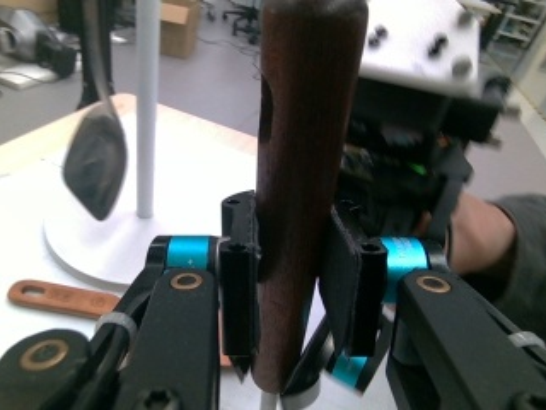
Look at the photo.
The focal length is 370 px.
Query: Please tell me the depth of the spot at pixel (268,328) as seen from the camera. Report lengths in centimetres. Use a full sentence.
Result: From the lens, the spot at pixel (268,328) is about 10 cm away.
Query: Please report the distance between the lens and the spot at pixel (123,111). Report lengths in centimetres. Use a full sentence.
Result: Seen from the camera, the spot at pixel (123,111) lies at a depth of 63 cm.
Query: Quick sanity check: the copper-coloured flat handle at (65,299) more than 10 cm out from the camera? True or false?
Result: true
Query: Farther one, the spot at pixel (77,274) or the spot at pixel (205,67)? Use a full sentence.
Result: Of the spot at pixel (77,274) and the spot at pixel (205,67), the camera is farther from the spot at pixel (205,67).
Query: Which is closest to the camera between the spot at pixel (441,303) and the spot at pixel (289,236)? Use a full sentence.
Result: When the spot at pixel (441,303) and the spot at pixel (289,236) are compared by distance to the camera, the closer is the spot at pixel (441,303).
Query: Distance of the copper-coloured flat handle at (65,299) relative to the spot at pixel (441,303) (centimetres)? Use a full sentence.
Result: The straight-line distance between the spot at pixel (441,303) and the copper-coloured flat handle at (65,299) is 33 cm.
